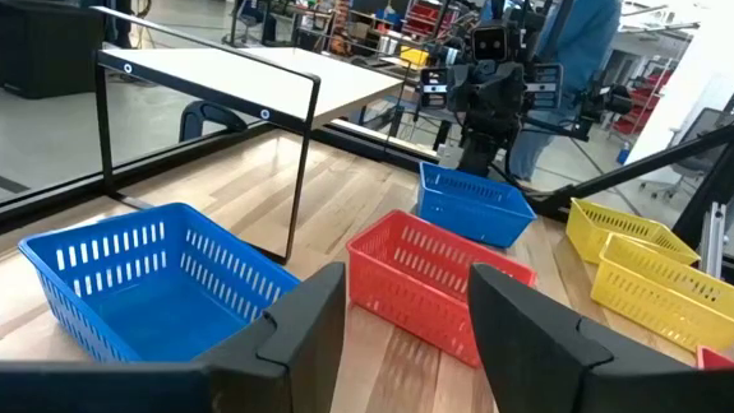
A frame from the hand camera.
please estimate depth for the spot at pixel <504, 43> About 54.7 cm
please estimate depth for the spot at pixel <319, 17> About 348.3 cm
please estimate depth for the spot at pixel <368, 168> About 70.3 cm
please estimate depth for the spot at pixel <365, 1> About 337.2 cm
